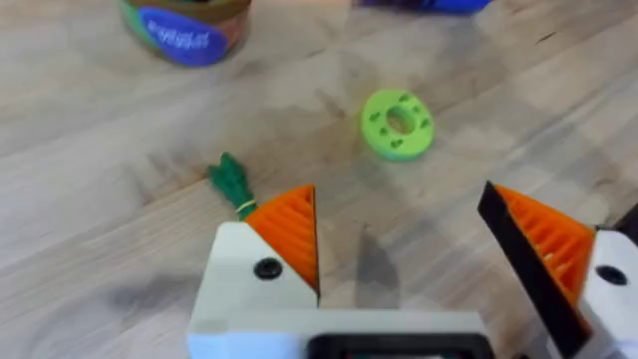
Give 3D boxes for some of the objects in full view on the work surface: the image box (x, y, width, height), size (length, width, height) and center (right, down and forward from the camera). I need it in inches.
- green ring: [361, 90, 73, 71], [3.6, 3.5, 0.8], [3.6, -2.5, 17.3] in

